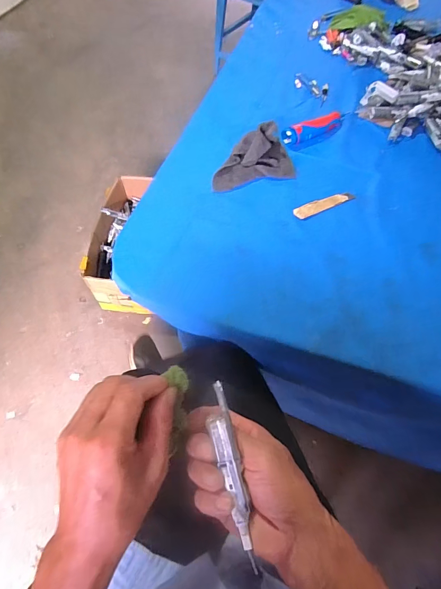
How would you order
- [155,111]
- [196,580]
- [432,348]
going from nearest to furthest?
[196,580], [432,348], [155,111]

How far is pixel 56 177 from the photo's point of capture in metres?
1.496

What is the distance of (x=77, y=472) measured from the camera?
9.58 inches

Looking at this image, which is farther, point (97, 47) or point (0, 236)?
point (97, 47)

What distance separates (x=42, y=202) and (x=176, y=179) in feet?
3.580

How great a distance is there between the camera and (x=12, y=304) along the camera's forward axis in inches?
47.24

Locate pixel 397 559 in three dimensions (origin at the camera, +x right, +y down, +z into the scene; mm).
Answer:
(435, 652, 861)

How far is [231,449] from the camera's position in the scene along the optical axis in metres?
0.292

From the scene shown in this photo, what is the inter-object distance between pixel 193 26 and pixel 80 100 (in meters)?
0.912

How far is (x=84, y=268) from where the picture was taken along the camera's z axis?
3.411ft

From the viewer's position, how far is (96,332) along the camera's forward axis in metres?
1.159

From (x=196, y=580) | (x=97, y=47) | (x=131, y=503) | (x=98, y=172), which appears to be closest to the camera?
(x=131, y=503)

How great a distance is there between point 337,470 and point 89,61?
7.570 feet

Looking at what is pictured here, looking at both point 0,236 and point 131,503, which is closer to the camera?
point 131,503

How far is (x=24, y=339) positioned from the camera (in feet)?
3.756

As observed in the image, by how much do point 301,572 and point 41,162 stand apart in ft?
5.544

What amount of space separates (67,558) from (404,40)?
3.214 feet

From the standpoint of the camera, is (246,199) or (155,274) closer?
(155,274)

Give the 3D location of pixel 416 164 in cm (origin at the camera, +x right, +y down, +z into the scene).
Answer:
(35.3, -23.3, 62.8)

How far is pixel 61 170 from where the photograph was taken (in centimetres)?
150.9

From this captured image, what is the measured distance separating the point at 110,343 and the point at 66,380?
0.168 m

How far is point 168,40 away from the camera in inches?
81.84

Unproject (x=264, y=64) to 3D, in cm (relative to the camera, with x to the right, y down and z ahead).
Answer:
(9.9, -51.5, 78.3)
